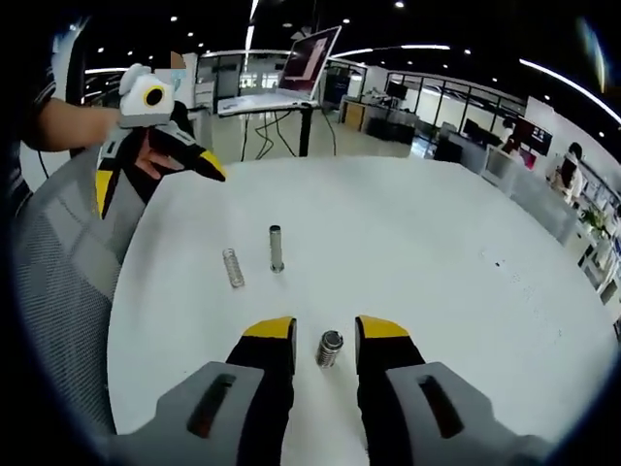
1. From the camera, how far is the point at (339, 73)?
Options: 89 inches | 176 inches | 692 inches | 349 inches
176 inches
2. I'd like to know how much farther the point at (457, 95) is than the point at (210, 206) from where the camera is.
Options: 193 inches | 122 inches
122 inches
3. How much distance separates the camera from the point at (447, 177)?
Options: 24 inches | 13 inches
24 inches
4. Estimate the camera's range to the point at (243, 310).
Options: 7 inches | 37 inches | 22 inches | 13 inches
7 inches
